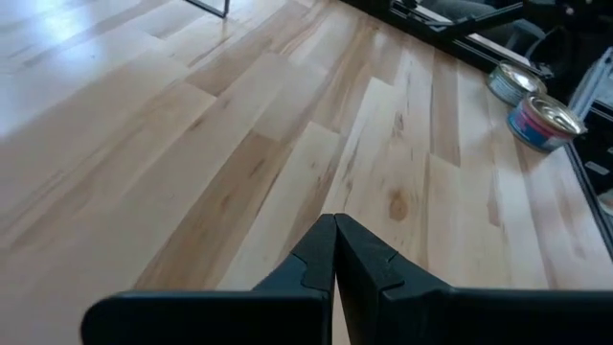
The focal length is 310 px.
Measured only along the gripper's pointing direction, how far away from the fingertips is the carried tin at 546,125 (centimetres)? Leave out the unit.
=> 31.5
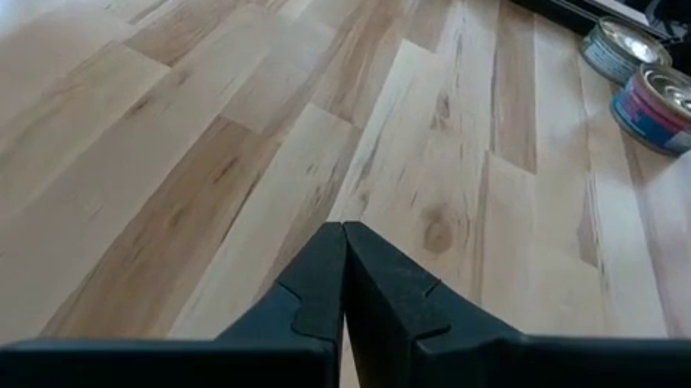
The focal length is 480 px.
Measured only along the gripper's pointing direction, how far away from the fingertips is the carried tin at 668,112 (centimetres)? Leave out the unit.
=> 31.0
